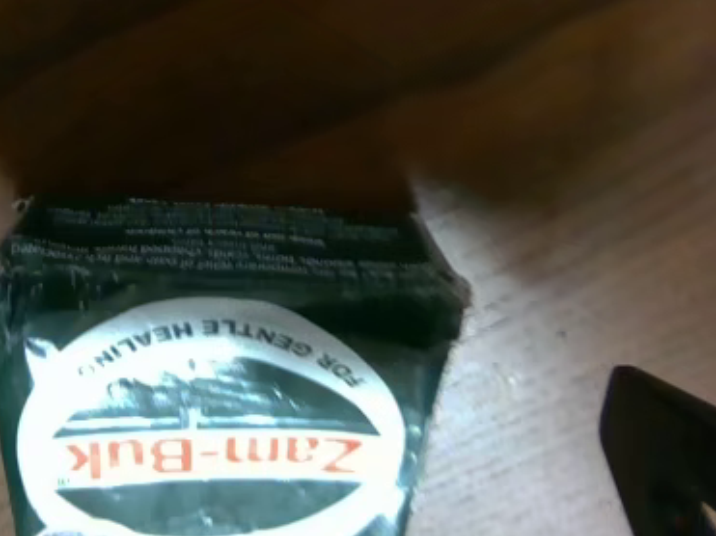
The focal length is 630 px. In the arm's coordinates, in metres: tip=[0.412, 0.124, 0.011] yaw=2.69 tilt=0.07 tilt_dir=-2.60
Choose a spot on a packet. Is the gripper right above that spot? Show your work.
Packet: pixel (220, 334)
Where the gripper would land: (267, 442)
Gap right in the picture ≈ -0.006 m
Gap up in the picture ≈ 0.024 m
Picture right, in the arm's axes = (cos(yaw), sin(yaw)) = (cos(2.69), sin(2.69)) = (-0.900, 0.436)
Picture up, in the arm's axes = (-sin(yaw), cos(yaw)) = (-0.436, -0.900)
Move = gap right * picture right + gap up * picture up = -0.006 * (-0.900, 0.436) + 0.024 * (-0.436, -0.900) = (-0.005, -0.024) m
Goal = tip + move = (0.412, 0.124) + (-0.005, -0.024) = (0.407, 0.100) m
Distance to move = sqrt((-0.005)^2 + (-0.024)^2) = 0.025 m
Lined up (within 0.02 m)? 0.025 >= 0.02, so no
